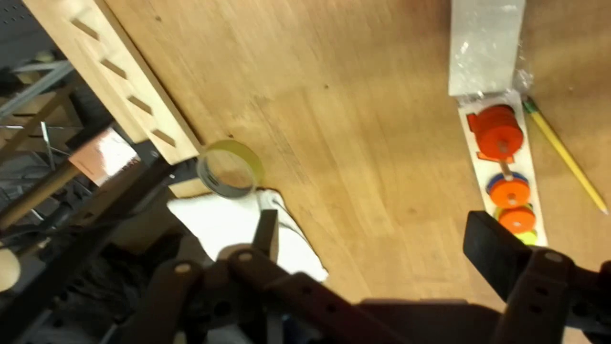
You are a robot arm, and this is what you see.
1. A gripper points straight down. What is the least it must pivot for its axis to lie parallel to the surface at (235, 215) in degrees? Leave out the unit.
88
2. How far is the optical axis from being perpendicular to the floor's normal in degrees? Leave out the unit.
51
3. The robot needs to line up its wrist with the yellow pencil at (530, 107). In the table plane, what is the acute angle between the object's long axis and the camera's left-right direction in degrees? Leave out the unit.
44
